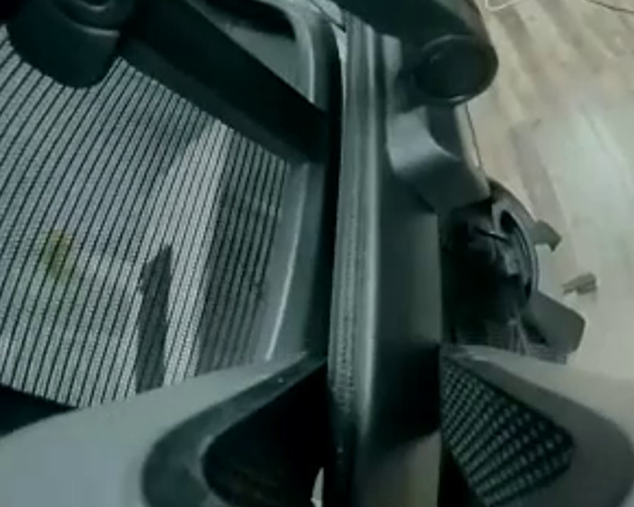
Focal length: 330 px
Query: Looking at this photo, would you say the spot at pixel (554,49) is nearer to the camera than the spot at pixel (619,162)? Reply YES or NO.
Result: NO
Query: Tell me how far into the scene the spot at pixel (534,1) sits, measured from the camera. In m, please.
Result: 0.976 m
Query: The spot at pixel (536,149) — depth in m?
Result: 0.922 m
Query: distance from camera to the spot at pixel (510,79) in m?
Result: 1.031 m
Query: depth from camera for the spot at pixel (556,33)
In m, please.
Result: 0.892 m
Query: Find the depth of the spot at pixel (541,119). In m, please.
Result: 0.920 m
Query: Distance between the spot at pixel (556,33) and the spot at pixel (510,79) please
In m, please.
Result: 0.276 m
